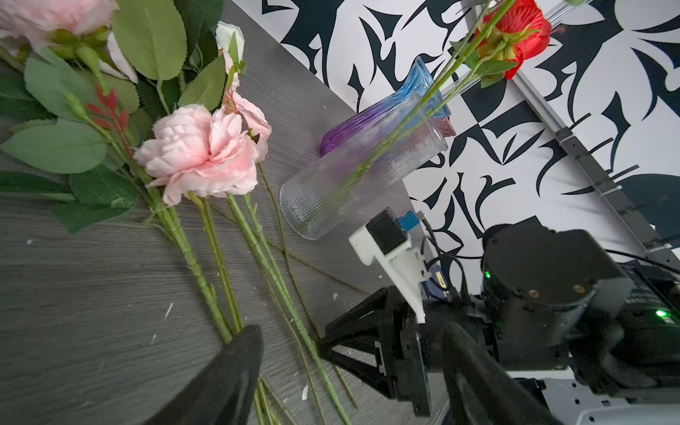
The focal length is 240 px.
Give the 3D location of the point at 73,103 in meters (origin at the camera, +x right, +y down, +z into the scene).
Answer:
(-0.177, -0.060, 0.153)

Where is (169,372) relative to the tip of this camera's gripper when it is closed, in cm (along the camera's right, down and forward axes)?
(-11.7, 5.3, 6.2)

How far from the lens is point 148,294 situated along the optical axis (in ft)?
0.540

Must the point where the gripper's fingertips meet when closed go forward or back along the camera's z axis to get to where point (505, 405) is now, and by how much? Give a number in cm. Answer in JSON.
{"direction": "back", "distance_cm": 3.8}

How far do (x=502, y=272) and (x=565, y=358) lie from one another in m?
0.097

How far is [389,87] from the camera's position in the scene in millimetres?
781

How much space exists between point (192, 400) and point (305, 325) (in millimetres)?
207

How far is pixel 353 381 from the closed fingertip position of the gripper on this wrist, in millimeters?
230

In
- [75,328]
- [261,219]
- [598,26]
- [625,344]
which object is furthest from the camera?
[598,26]

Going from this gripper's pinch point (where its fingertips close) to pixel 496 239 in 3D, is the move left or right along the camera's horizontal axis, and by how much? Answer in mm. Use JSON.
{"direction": "right", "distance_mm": 102}

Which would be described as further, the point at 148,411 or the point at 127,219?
the point at 127,219

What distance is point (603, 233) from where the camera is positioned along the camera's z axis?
58.5 centimetres

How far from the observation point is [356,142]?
26.6cm

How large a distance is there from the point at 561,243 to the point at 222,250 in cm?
26.1

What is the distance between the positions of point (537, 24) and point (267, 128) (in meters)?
0.328

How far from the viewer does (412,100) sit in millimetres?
233

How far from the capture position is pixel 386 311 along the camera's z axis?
21.0 centimetres

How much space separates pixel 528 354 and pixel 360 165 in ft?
0.687

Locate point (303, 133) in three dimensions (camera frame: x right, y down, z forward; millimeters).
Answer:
(-83, -122, 439)

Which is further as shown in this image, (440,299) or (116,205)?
(440,299)

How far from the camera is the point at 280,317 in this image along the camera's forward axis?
23.7cm

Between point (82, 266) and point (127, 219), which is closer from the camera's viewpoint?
point (82, 266)

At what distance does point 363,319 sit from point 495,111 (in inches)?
32.45

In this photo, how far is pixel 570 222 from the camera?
0.625 m

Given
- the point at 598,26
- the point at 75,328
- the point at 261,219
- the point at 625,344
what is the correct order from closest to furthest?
the point at 75,328 < the point at 625,344 < the point at 261,219 < the point at 598,26

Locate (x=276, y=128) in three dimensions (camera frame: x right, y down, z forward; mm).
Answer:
(-115, -112, 376)

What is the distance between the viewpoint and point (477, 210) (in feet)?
2.485
